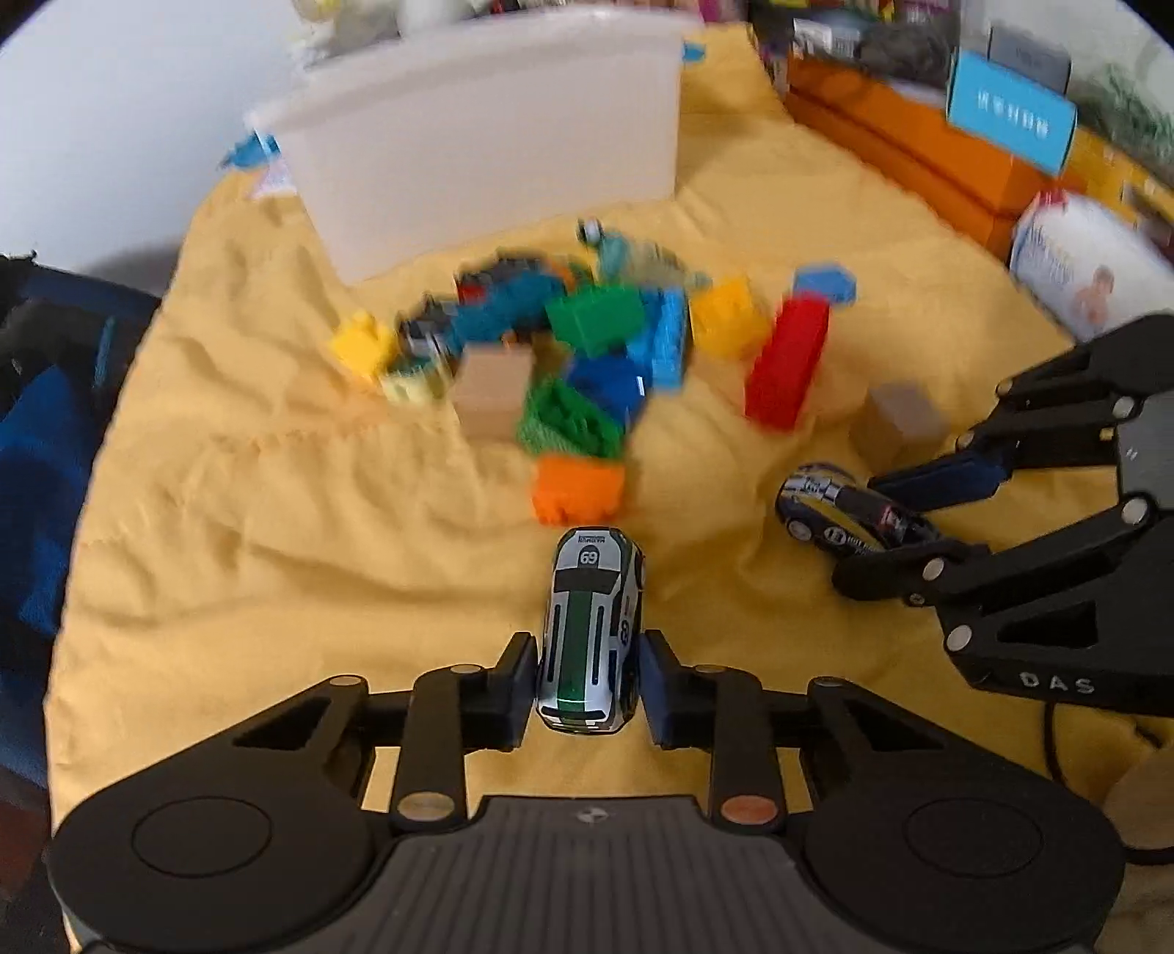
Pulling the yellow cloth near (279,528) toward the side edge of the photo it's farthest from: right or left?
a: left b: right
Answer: b
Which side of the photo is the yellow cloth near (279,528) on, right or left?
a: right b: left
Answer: b
